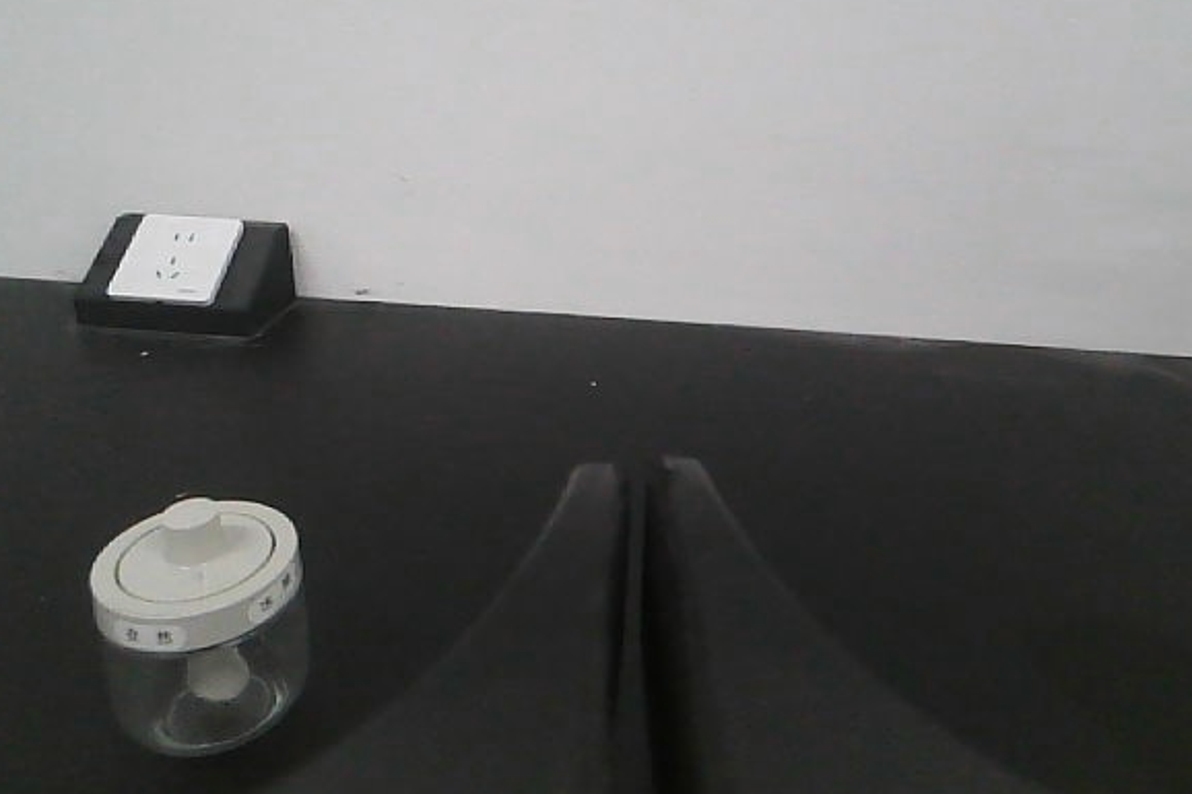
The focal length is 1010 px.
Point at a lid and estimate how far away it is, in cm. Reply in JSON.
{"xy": [203, 572], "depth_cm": 41.3}
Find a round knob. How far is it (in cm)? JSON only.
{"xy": [192, 526], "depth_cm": 41.3}
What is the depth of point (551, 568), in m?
0.093
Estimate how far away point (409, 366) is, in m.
0.774
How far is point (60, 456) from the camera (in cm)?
64.5
